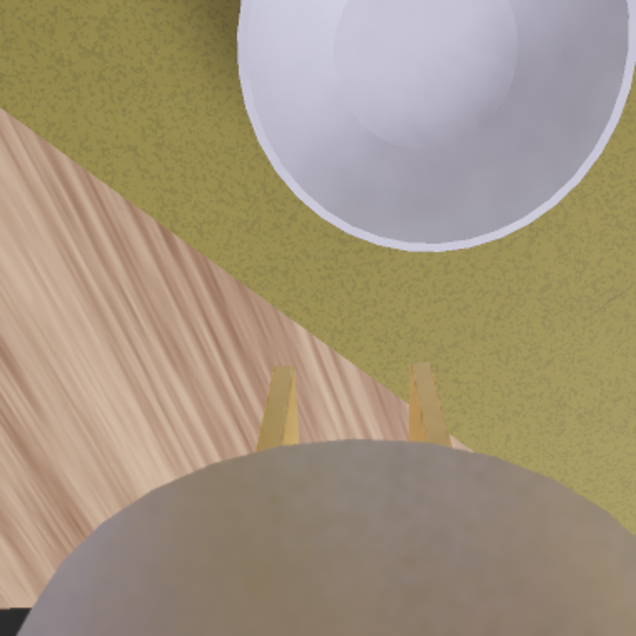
What's the range from the camera to the bowl at x=434, y=107 (centimeters)?
25.3 cm

How far apart sideways are the gripper tips and the bowl at x=434, y=107, and in what direction (centimeters)?
3.2 cm right

How much should the end effector move right or left, up or down, and forward or back to get to the spot at pixel x=535, y=84 (centimeters)?
6.8 cm right; 5.0 cm up; 14.8 cm forward

How much farther forward along the gripper's axis is the spot at pixel x=72, y=202 than the fingertips (centimeters)?
15.9 cm

